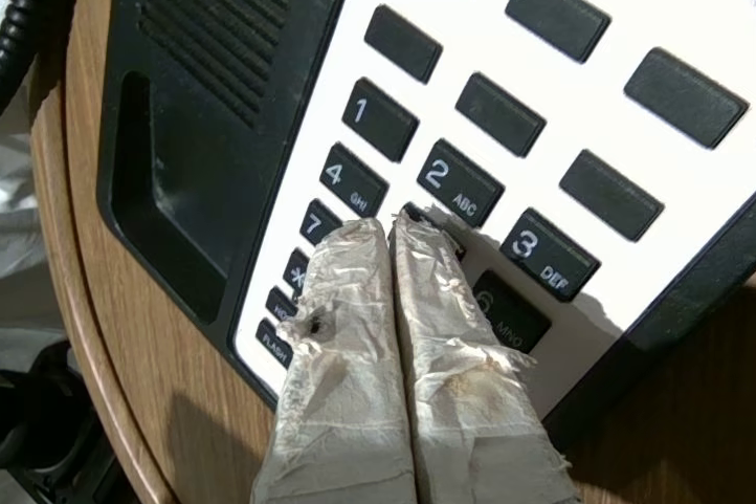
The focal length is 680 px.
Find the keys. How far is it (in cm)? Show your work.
Location: (462, 183)
Endpoints: (427, 160), (492, 209)
Apparent size = √((492 − 427)² + (209 − 160)²) = 81 px
Physical size ≈ 1.5 cm
Distance = focal length × physical size / apparent size = 680 × 1.5 / 81 = 12.6 cm
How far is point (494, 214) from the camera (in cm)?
11.6
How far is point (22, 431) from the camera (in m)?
0.57
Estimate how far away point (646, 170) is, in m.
0.10
